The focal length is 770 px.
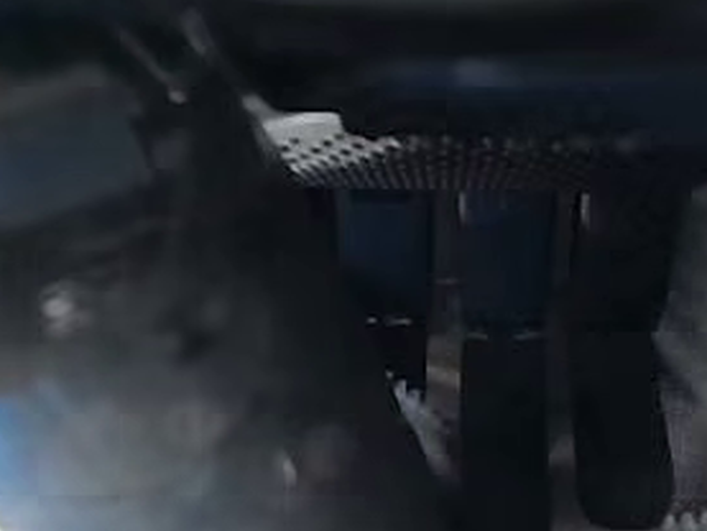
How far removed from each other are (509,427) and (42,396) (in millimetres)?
60

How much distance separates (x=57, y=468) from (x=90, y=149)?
0.082ft

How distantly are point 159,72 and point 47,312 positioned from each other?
18 mm

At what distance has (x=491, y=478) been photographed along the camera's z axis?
0.318ft

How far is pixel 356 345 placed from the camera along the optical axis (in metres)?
0.071

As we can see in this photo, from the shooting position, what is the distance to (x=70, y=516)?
65 mm

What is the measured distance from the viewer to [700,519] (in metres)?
0.094

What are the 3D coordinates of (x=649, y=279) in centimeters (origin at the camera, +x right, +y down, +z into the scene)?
(3.8, 0.2, 9.6)

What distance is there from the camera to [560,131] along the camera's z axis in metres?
0.065

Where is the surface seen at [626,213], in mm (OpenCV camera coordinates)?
(33, -6, 91)

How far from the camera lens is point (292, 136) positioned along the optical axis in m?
0.072

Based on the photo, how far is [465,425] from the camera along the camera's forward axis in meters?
0.100

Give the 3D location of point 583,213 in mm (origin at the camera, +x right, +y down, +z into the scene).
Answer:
(29, -6, 95)

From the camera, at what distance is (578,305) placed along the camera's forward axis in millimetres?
101

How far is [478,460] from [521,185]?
3.8 centimetres

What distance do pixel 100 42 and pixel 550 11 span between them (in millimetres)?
31

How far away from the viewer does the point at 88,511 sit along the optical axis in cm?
6.5
